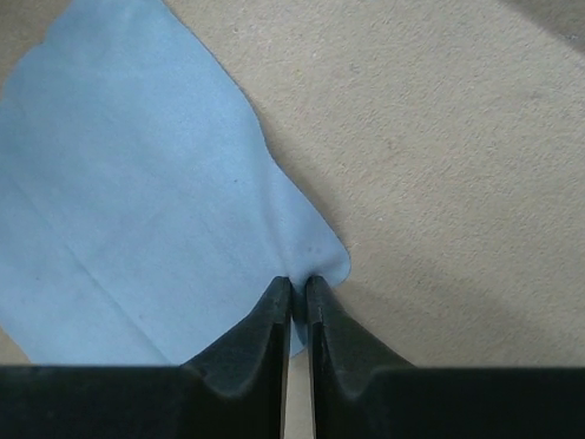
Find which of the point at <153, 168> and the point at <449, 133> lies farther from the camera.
the point at <153, 168>
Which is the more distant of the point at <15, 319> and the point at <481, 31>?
the point at <15, 319>
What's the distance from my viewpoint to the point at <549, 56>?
125 millimetres
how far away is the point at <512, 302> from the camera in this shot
138 millimetres
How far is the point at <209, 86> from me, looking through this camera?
148 millimetres
